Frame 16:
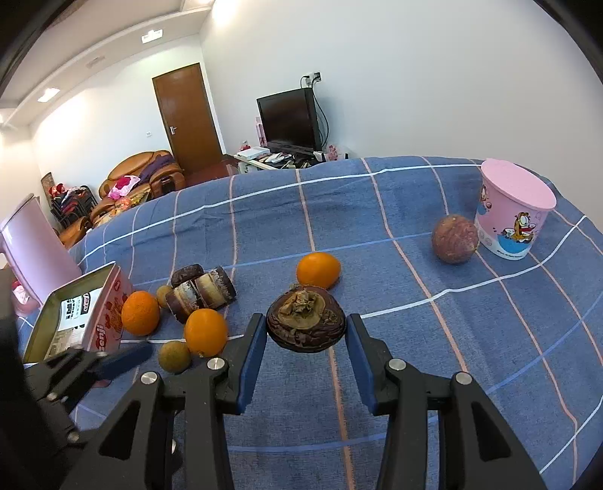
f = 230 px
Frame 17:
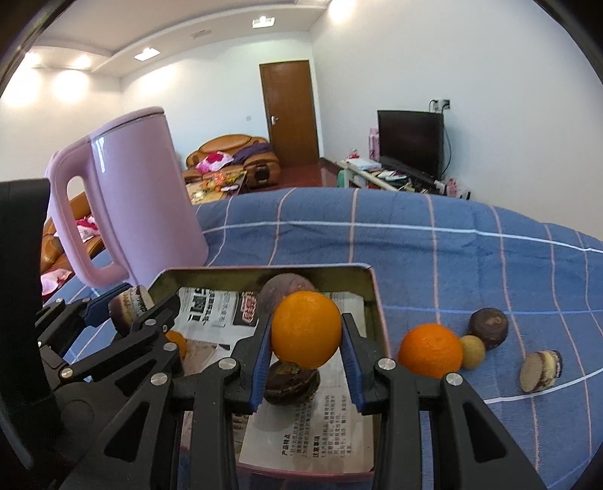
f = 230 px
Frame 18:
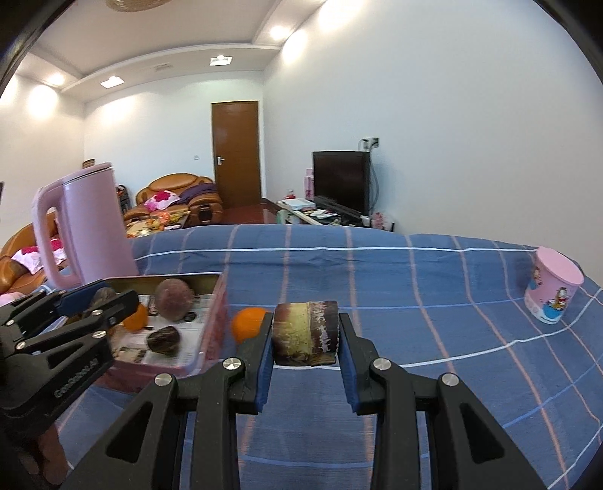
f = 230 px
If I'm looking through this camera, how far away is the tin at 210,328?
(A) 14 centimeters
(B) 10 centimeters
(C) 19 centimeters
C
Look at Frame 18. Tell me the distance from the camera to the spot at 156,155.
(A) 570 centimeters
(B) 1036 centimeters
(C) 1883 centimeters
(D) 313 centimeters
D
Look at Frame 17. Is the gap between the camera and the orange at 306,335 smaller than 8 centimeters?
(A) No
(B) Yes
A
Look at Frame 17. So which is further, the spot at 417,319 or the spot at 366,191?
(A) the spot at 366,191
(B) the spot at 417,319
A
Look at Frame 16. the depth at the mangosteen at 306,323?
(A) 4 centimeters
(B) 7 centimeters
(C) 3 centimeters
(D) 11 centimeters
D
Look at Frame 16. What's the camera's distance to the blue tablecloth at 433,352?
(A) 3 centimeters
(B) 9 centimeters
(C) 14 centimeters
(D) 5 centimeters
C
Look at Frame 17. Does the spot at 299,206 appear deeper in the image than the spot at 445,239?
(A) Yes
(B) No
A
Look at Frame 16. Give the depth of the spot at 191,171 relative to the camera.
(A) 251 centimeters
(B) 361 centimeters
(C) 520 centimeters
B
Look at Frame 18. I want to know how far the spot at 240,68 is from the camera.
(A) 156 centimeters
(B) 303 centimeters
B
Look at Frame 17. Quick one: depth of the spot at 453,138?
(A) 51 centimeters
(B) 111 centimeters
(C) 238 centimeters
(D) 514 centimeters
B
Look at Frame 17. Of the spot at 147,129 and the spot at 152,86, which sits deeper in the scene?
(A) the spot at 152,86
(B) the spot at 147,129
A
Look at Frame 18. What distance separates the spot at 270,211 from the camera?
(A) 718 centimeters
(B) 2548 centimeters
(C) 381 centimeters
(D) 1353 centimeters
C
